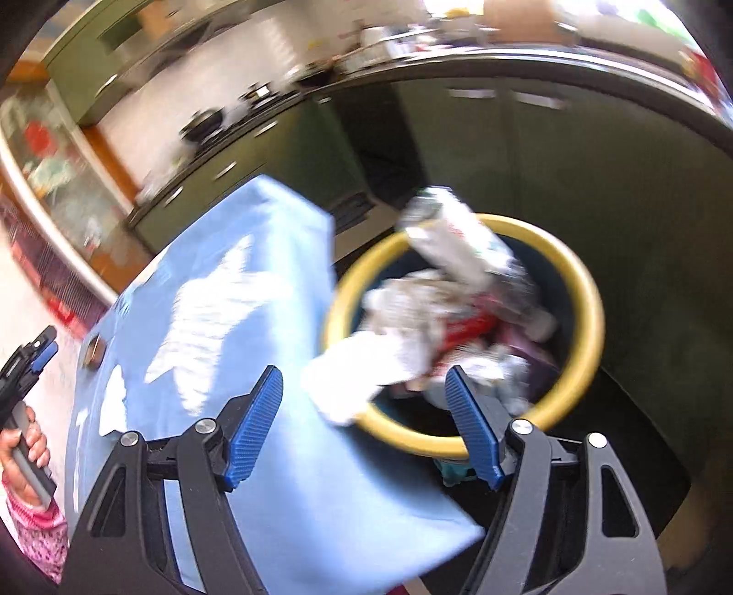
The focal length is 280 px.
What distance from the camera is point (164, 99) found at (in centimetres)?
119.2

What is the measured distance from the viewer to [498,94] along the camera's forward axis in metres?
0.393

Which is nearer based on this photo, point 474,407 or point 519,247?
point 474,407

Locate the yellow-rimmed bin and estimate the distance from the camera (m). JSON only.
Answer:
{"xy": [587, 293], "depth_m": 0.166}

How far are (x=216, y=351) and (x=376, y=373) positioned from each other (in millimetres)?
142

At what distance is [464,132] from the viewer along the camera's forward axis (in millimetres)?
567

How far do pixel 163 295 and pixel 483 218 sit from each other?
1.483ft

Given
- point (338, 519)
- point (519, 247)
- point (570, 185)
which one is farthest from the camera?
point (570, 185)

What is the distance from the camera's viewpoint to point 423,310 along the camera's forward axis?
24.2 cm

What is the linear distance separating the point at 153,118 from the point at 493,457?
2.312m

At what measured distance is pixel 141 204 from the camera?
4.351 feet

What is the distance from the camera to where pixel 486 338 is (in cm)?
27.3

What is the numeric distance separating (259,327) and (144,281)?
400 mm

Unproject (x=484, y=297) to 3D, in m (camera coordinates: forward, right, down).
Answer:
(0.236, 0.108, -0.002)

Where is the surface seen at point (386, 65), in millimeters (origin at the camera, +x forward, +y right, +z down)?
(767, 85, -864)

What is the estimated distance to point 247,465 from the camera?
72 millimetres

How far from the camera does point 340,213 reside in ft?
5.610

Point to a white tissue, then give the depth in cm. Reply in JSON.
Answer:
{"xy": [367, 362], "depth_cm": 22.9}

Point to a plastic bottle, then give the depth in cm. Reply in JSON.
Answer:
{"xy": [458, 243], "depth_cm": 22.3}

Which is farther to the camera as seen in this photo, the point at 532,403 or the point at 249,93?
the point at 249,93
